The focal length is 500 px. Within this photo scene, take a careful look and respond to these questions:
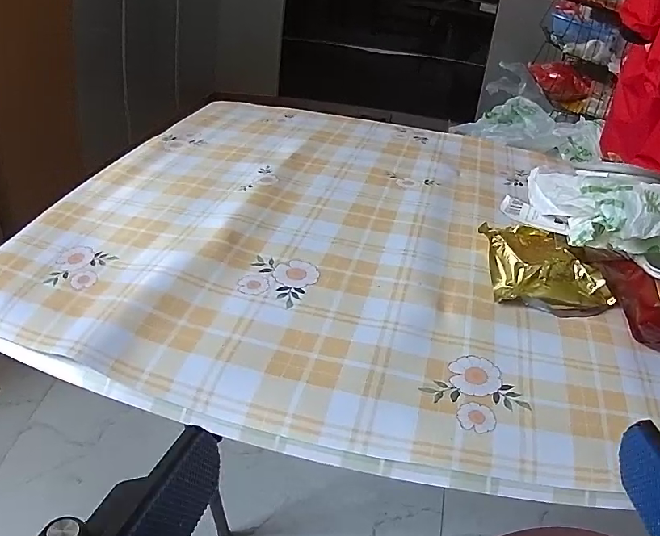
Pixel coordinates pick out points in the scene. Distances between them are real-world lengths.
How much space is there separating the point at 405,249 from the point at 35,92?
1.069 m

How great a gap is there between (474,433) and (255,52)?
2174mm

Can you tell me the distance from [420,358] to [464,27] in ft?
6.315

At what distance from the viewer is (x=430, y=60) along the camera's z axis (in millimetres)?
1989

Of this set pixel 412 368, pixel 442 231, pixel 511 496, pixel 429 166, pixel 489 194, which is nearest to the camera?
pixel 511 496

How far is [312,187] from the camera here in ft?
1.844

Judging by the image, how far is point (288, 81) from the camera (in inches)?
86.21

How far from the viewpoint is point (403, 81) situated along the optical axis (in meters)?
2.077

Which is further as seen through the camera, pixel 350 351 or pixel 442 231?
pixel 442 231

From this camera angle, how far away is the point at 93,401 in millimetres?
888

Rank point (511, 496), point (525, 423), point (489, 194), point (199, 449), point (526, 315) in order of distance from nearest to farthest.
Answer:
point (199, 449)
point (511, 496)
point (525, 423)
point (526, 315)
point (489, 194)

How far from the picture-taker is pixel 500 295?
408 mm

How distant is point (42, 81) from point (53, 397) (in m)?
0.747

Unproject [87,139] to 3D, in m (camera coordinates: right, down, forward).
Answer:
(-0.787, -0.406, 1.420)

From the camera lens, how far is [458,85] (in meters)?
2.022

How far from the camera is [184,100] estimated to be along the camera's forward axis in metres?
1.996

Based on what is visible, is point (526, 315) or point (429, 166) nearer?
point (526, 315)

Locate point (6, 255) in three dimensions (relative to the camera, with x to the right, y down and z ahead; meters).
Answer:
(-0.329, -0.015, 0.424)

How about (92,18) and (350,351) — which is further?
(92,18)

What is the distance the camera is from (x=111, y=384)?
31.6 centimetres

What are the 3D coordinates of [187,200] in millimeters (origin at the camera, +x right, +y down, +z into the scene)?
(-157, -73, 522)

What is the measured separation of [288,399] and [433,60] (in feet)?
6.538

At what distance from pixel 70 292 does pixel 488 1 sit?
198.2 cm
